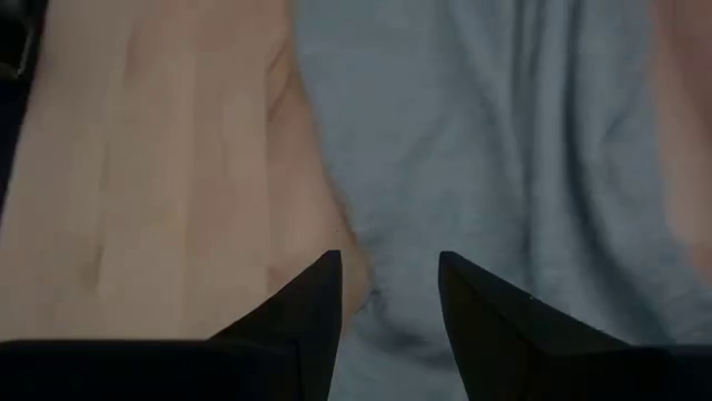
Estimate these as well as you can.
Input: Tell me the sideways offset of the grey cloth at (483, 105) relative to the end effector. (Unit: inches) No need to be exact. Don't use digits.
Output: three inches right
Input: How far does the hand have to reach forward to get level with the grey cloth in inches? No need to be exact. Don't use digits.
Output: six inches
